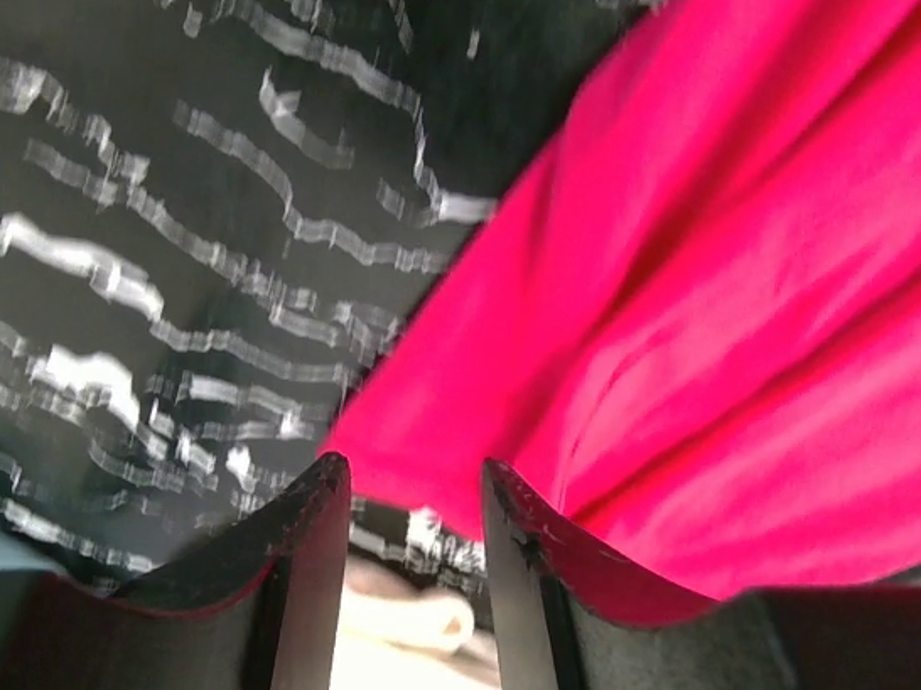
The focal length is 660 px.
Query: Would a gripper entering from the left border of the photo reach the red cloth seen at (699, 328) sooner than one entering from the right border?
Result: no
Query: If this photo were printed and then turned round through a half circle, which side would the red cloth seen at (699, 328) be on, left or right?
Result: left
